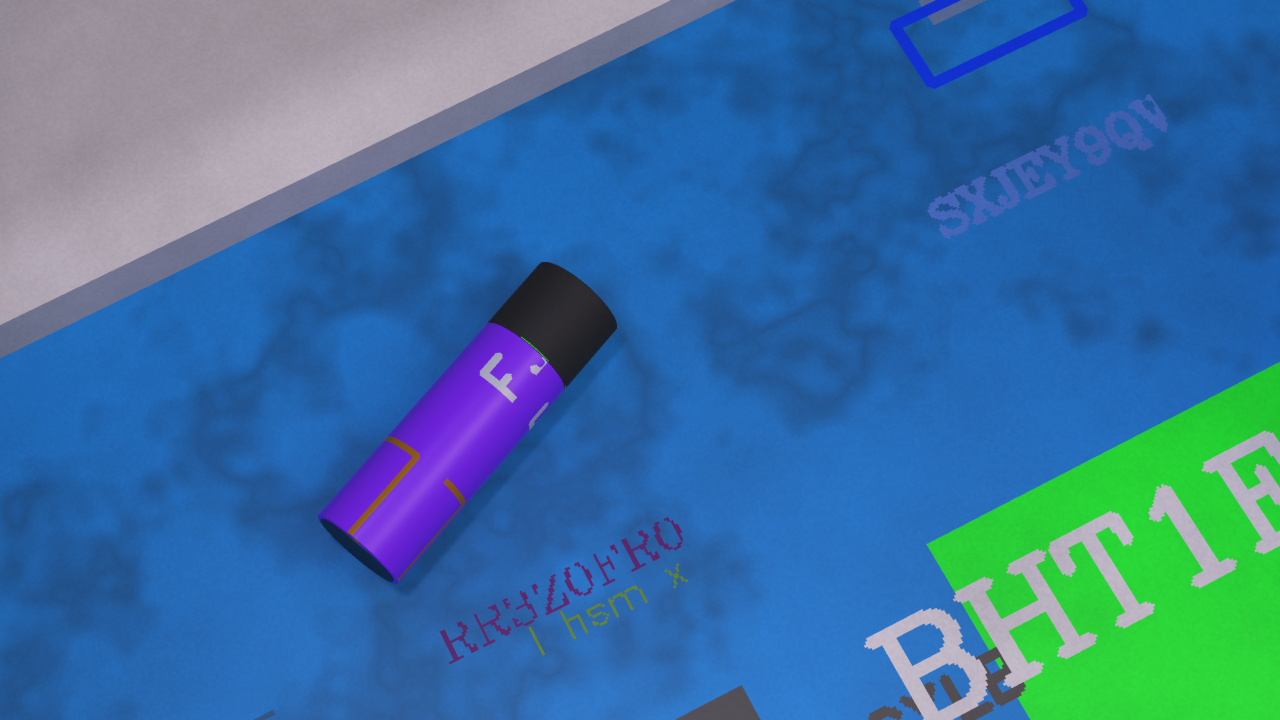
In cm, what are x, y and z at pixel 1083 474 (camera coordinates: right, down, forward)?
(9.1, 2.3, 44.1)

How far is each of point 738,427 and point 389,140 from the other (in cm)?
9.7

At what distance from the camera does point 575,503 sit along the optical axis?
44.2 centimetres

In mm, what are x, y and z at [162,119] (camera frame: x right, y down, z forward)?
(-102, -52, 462)

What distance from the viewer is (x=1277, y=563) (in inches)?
17.05

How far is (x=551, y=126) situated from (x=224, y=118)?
2.78 inches

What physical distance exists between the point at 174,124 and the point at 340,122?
0.036 metres

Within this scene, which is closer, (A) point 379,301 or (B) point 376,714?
(B) point 376,714

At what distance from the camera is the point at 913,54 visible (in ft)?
1.568

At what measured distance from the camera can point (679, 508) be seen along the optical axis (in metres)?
0.441

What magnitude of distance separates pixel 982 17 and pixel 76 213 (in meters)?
0.202

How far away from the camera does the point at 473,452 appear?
42.7cm

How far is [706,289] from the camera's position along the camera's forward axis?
45.8 cm

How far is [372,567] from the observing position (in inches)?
16.99

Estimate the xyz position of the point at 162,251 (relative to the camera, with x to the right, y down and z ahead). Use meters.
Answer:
(-0.100, -0.023, 0.453)

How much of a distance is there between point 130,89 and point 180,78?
0.036ft

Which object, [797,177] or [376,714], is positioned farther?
[797,177]

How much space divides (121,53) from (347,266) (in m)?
0.068

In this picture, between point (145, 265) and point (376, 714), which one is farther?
point (145, 265)

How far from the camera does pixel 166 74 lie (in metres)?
0.466

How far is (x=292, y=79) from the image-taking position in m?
0.464
